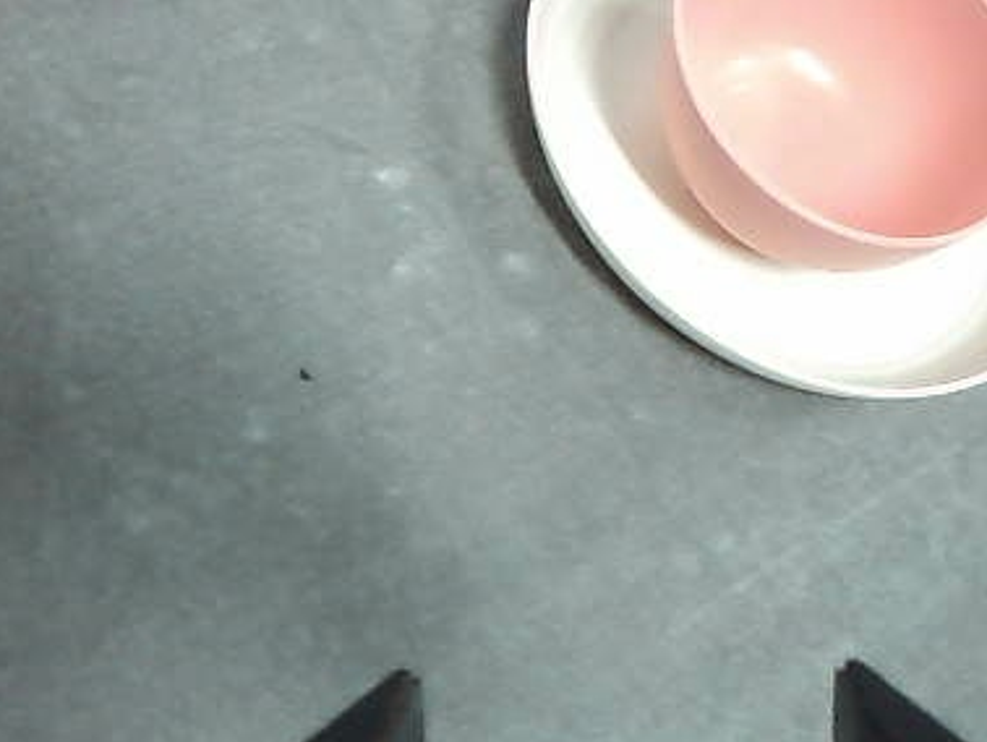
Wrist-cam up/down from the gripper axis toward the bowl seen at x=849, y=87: Up
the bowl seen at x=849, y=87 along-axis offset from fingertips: 32.8 centimetres
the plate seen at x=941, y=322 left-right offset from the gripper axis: Right by 10.1 centimetres
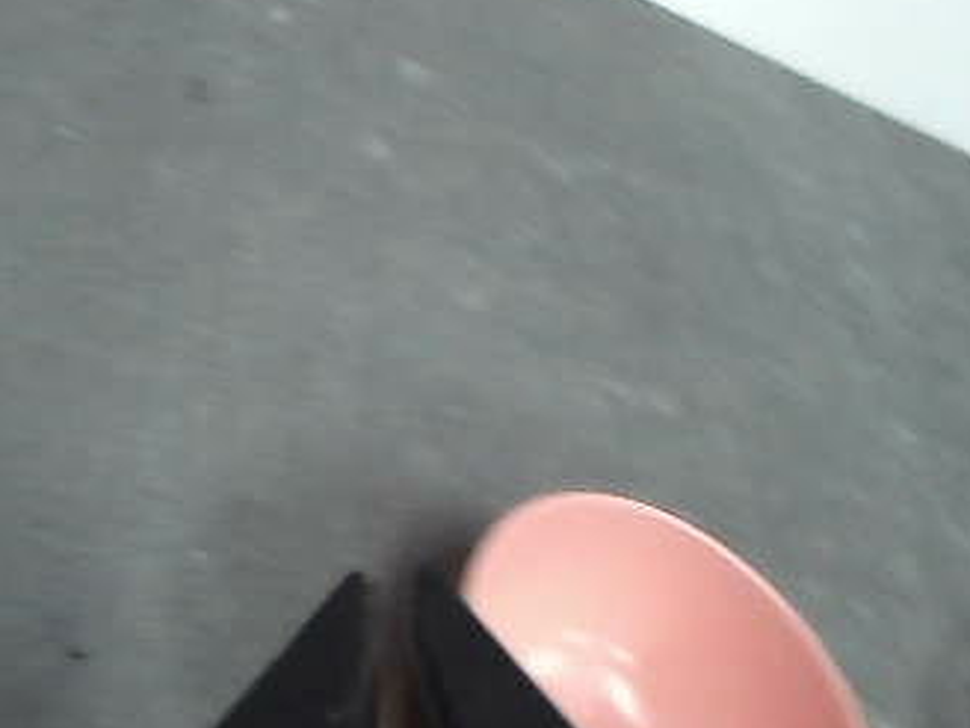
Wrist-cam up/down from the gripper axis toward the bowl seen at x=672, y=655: Down
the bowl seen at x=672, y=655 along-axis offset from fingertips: 21.1 centimetres
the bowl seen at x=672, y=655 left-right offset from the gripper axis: Right by 7.6 centimetres
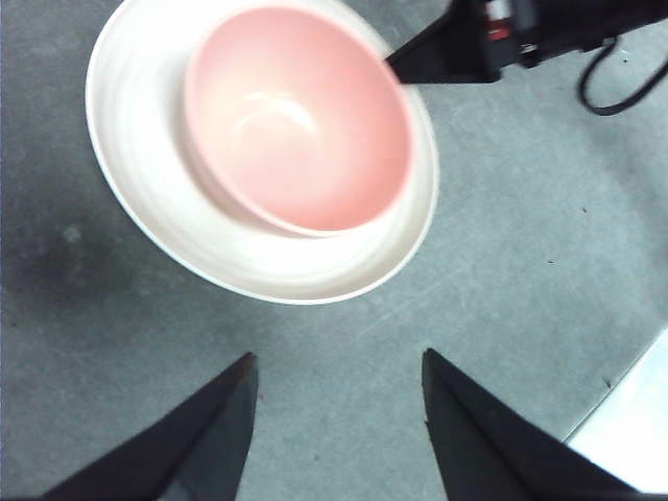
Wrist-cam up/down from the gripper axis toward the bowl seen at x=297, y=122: Up
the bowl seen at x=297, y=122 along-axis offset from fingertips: 23.3 centimetres
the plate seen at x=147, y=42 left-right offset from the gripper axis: Left by 11.7 centimetres
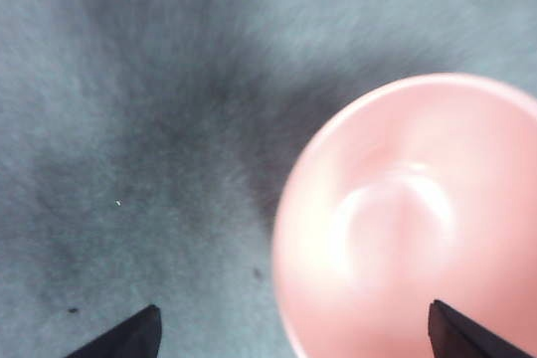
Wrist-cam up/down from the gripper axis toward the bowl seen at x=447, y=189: Up
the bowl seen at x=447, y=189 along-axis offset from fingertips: 8.0 centimetres
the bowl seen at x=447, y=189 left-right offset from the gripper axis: Right by 6.4 centimetres
